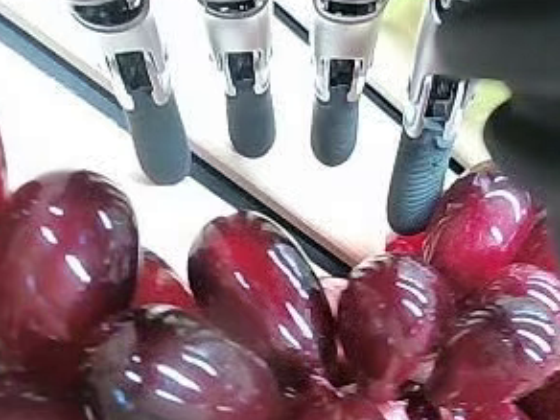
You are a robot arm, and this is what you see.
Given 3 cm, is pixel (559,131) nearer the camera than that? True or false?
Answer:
False.
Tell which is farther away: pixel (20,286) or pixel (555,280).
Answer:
Pixel (555,280).
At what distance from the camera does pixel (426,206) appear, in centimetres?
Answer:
Roughly 16.7 cm.
